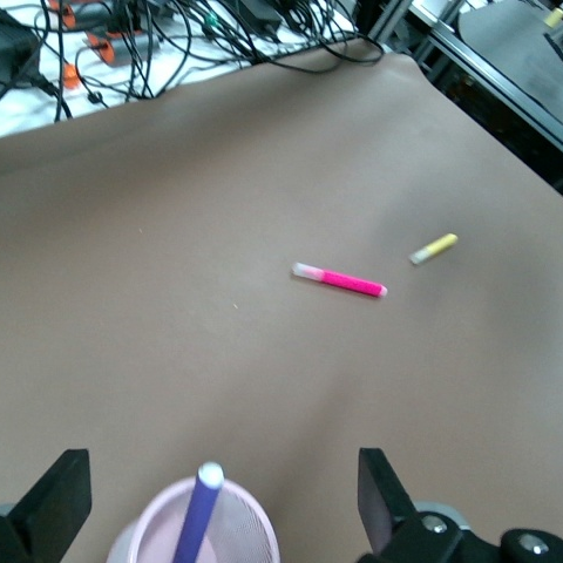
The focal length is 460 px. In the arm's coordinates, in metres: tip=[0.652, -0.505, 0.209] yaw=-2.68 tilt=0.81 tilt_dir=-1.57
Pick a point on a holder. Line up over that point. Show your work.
Holder: pixel (250, 528)
Where the gripper would land: (143, 515)
Error right in the picture: about 0.076 m
Error up in the picture: about -0.001 m
Picture right, in the arm's axes = (cos(yaw), sin(yaw)) = (cos(-2.68), sin(-2.68)) = (-0.895, -0.445)
Picture up, in the arm's axes = (-sin(yaw), cos(yaw)) = (0.445, -0.895)
Move = error right * picture right + error up * picture up = 0.076 * (-0.895, -0.445) + (-0.001) * (0.445, -0.895) = (-0.068, -0.033) m
Target = tip + move = (0.652, -0.505) + (-0.068, -0.033) = (0.584, -0.538) m
Length of the move = sqrt((-0.068)^2 + (-0.033)^2) = 0.076 m
Lined up to begin with (within 0.02 m)? 0.076 >= 0.02, so no
